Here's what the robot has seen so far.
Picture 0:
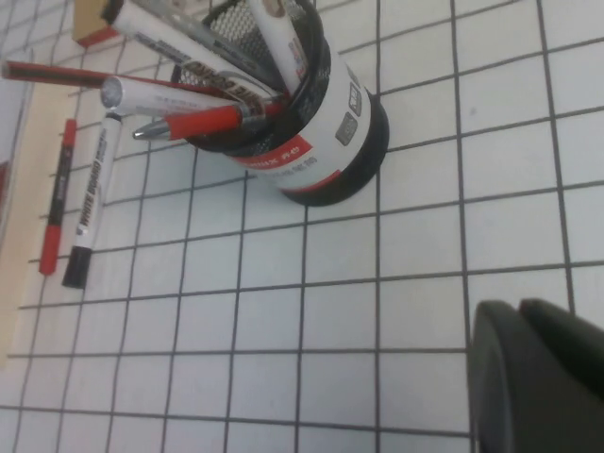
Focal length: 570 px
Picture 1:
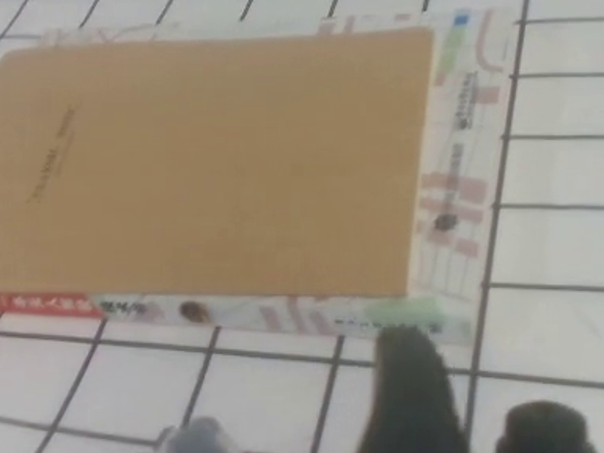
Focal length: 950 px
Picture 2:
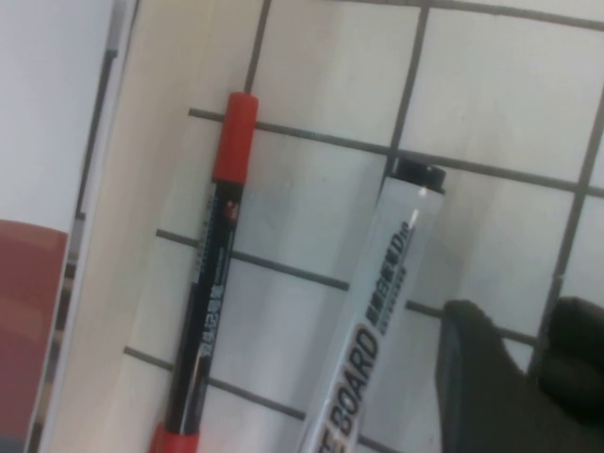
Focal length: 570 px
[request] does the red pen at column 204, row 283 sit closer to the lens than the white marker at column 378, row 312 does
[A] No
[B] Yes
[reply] [A]
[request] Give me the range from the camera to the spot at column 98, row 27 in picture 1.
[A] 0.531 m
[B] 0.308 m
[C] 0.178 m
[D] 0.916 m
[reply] [A]
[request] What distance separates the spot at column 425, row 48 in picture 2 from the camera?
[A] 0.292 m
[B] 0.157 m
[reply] [B]
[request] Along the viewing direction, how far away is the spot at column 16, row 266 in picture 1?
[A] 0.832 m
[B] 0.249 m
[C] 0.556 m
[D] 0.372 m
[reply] [D]
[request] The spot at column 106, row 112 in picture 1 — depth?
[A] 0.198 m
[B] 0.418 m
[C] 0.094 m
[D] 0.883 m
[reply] [B]
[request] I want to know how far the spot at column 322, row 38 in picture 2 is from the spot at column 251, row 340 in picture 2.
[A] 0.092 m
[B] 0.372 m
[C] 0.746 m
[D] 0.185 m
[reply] [A]
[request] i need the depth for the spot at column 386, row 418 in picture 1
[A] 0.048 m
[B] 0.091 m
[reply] [B]
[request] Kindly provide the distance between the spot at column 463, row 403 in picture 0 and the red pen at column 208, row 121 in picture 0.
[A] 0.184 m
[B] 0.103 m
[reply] [A]
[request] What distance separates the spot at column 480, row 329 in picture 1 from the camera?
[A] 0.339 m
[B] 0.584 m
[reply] [A]
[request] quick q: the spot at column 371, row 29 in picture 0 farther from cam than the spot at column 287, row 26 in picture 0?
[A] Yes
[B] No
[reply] [A]
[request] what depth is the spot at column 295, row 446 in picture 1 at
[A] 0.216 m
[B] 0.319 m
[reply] [B]
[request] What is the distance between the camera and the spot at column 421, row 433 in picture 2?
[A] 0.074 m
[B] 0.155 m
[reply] [B]
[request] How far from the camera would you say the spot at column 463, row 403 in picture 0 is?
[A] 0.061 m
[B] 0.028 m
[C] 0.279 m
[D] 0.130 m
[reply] [C]
